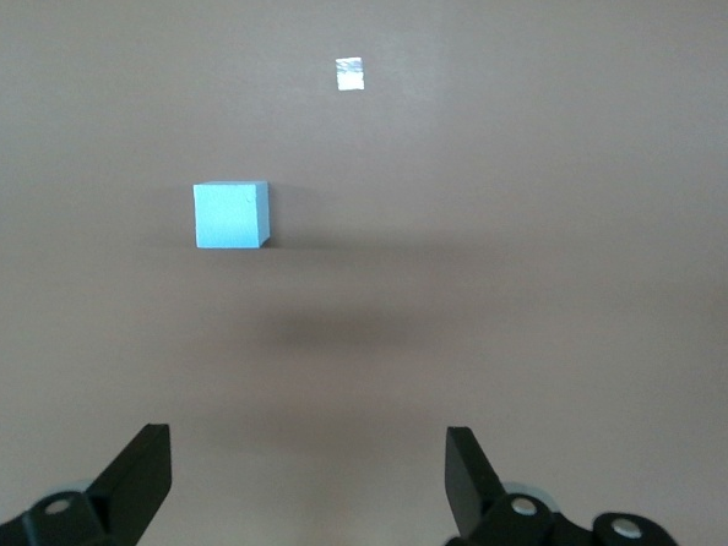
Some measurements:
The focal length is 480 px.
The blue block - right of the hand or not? No.
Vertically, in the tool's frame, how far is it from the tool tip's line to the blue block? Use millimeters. Up 82 mm.
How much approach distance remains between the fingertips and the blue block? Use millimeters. 291 mm.
